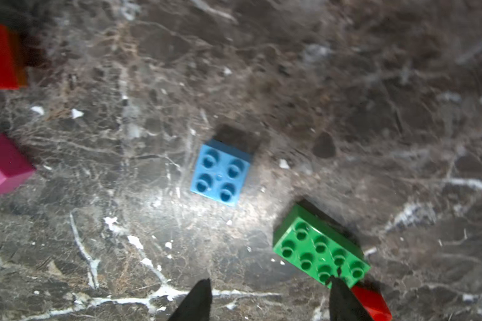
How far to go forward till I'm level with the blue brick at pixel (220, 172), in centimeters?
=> Only counting the approach direction, the blue brick at pixel (220, 172) is forward of the fingertip plane by 5.7 cm.
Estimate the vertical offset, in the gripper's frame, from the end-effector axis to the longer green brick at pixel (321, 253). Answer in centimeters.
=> The up/down offset of the longer green brick at pixel (321, 253) from the tool axis, in the gripper's own frame, is 2.5 cm down.
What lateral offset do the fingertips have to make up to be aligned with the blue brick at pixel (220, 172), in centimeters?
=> The left/right displacement of the blue brick at pixel (220, 172) relative to the tool tip is 3.1 cm to the left.
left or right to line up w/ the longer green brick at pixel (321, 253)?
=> Relative to the gripper, the longer green brick at pixel (321, 253) is on the right.
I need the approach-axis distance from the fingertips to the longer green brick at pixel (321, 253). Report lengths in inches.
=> The forward offset of the longer green brick at pixel (321, 253) from the gripper's fingertips along the gripper's axis is 1.7 in.
